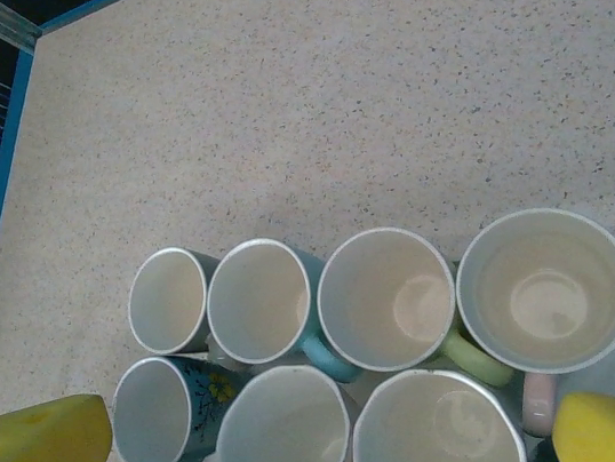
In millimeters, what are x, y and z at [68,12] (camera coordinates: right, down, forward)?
(-397, -363, 766)

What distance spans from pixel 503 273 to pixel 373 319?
9.2cm

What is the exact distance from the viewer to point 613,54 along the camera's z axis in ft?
1.044

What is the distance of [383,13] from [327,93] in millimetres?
91

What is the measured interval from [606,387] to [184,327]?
1.008 ft

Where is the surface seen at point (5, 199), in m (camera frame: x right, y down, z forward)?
(-0.471, -0.049, 0.712)

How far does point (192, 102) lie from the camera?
539 mm

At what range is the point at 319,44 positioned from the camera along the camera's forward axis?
0.461m

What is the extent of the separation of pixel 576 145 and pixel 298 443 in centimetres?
28.2

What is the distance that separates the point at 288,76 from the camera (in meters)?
0.472

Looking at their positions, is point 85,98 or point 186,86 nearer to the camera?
point 186,86

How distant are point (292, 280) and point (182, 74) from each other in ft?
1.184

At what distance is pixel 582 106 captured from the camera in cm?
32.0

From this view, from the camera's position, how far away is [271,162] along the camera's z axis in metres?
0.455

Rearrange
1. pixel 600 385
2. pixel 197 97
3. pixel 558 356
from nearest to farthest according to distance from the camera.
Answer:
pixel 558 356 < pixel 600 385 < pixel 197 97

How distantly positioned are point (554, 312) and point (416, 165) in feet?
0.518

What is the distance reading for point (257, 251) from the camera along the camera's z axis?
311mm

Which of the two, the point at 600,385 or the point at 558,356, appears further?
the point at 600,385

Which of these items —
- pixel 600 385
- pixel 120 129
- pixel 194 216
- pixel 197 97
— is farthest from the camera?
pixel 120 129

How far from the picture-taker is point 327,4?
0.469m

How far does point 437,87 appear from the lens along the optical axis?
383 millimetres

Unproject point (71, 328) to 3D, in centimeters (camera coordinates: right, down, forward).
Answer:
(-29.1, 12.1, 55.5)

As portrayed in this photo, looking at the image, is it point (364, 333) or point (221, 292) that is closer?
point (364, 333)
